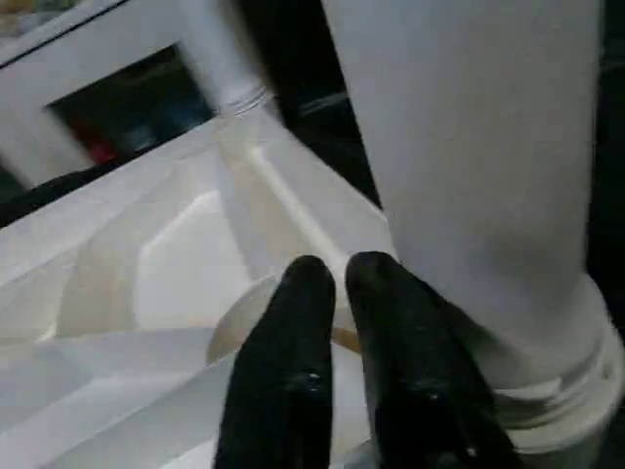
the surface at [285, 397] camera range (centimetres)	4.6
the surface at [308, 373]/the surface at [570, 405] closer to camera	surface at [308, 373]
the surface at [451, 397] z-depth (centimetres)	4.5
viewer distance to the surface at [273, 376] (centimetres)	4.9
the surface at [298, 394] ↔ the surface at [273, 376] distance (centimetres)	0.4
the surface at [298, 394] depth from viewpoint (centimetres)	4.7
